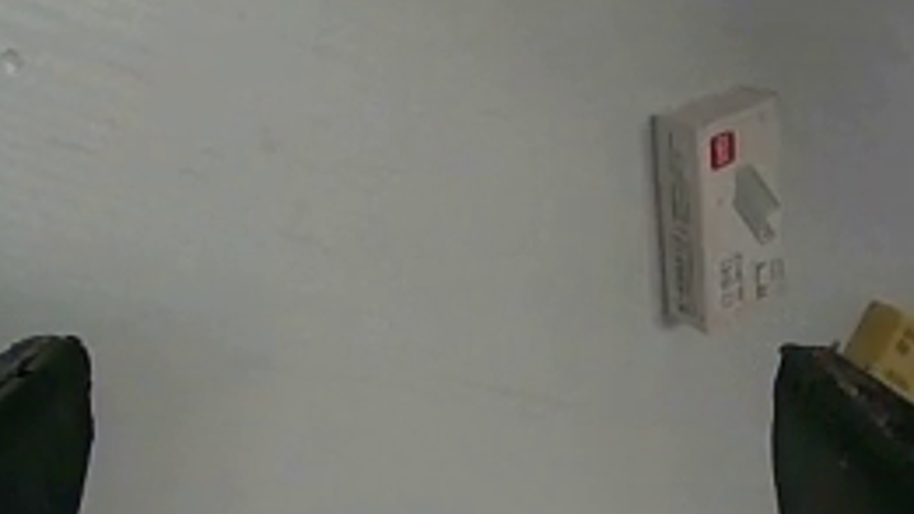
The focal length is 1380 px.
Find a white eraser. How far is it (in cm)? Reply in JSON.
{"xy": [723, 194], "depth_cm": 33.4}
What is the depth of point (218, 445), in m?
0.29
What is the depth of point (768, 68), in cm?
35.2
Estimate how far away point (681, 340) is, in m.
0.36
